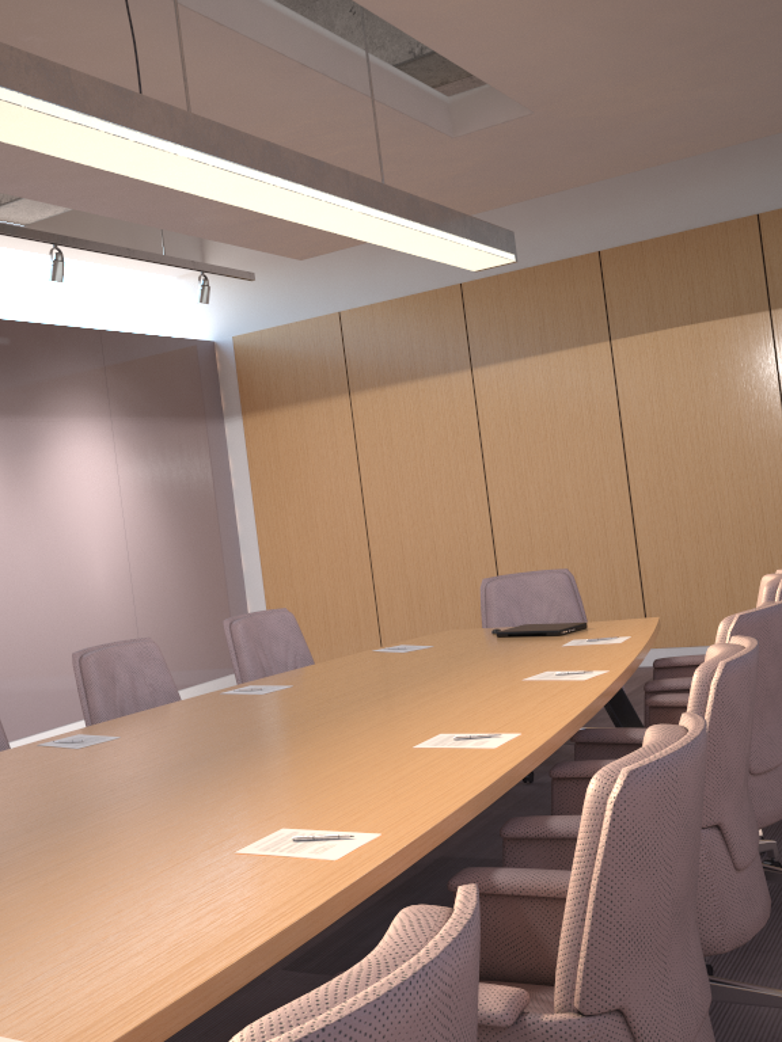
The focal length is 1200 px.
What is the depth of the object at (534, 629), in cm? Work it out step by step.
Opposite edges: (493, 631), (586, 629)
True size ≈ 40.7 cm
Size in the image = √((586 − 493)² + (631 − 629)²) = 93 px
Depth = focal length × true size ÷ size in the image = 1200 × 40.7 ÷ 93 = 525.2 cm
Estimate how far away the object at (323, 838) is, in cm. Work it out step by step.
Opposite edges: (291, 839), (355, 836)
True size ≈ 12.2 cm
Size in the image = √((355 − 291)² + (839 − 836)²) = 64 px
Depth = focal length × true size ÷ size in the image = 1200 × 12.2 ÷ 64 = 228.8 cm
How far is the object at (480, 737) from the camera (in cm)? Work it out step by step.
Opposite edges: (453, 737), (500, 736)
True size ≈ 12.1 cm
Size in the image = √((500 − 453)² + (737 − 736)²) = 47 px
Depth = focal length × true size ÷ size in the image = 1200 × 12.1 ÷ 47 = 308.9 cm
